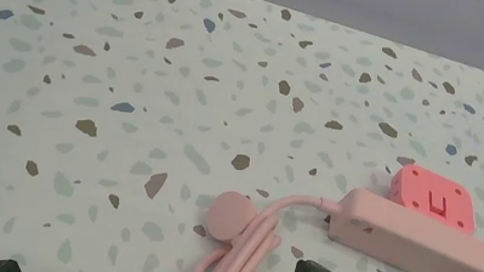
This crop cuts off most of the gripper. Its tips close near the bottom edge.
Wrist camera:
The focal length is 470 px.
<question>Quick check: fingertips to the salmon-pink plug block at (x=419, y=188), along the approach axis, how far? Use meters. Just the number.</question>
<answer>0.176</answer>
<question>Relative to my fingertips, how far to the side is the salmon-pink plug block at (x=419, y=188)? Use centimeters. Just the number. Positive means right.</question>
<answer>+20.3</answer>
